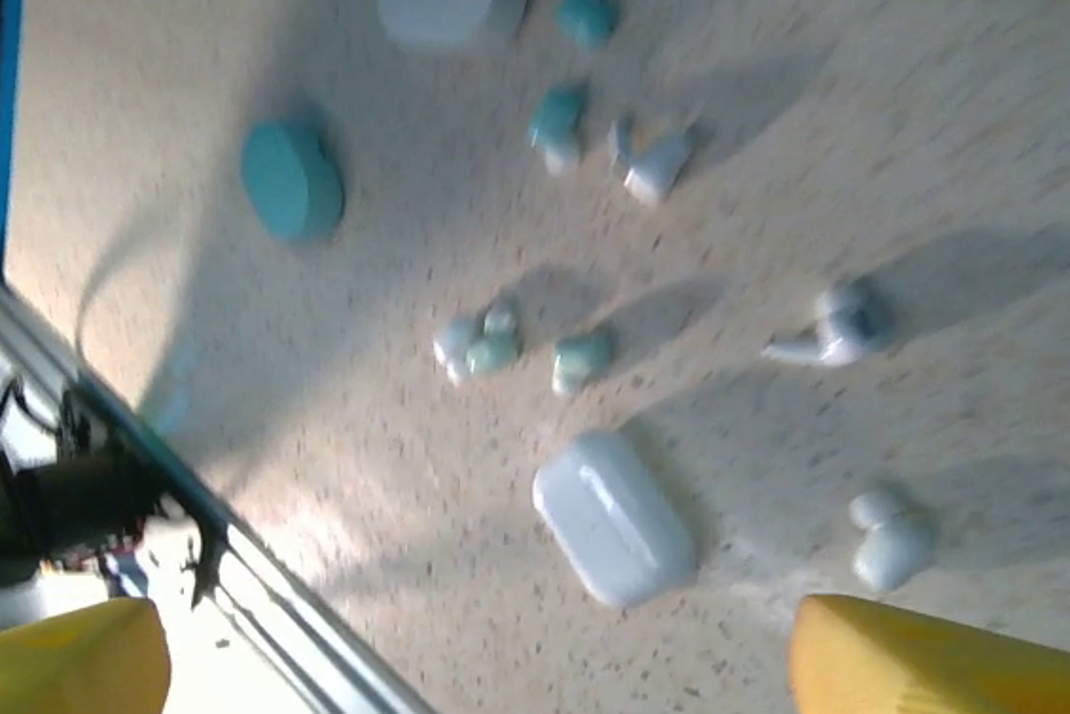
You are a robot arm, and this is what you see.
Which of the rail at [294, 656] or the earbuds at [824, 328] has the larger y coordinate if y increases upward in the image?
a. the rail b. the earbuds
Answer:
b.
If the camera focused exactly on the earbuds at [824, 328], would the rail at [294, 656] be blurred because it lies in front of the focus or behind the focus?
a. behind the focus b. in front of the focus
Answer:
a.
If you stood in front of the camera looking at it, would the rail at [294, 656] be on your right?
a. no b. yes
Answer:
b.
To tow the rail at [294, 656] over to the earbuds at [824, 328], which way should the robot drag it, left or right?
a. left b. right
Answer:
b.
